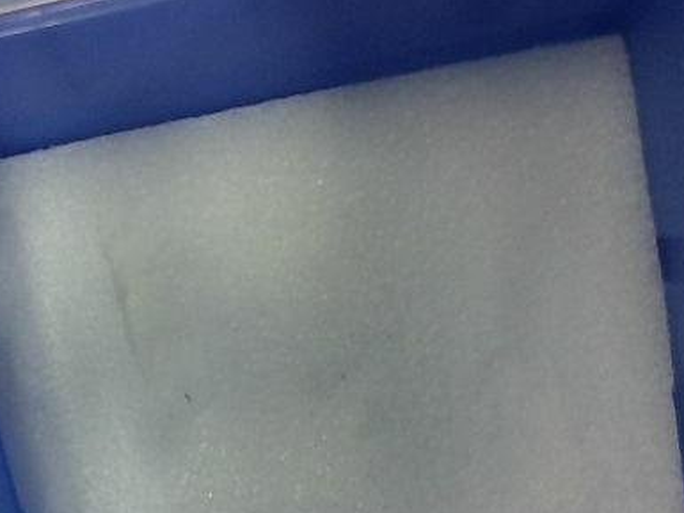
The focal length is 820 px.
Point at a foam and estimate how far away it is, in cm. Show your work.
Pixel: (327, 350)
Edges: (18, 491), (668, 366)
Size in the image = √((668 - 18)² + (491 - 366)²) = 662 px
Physical size ≈ 17.2 cm
Depth = focal length · physical size / size in the image = 820 · 17.2 / 662 = 21.3 cm
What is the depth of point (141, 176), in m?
0.209
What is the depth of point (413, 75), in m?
0.206
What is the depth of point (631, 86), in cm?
20.3
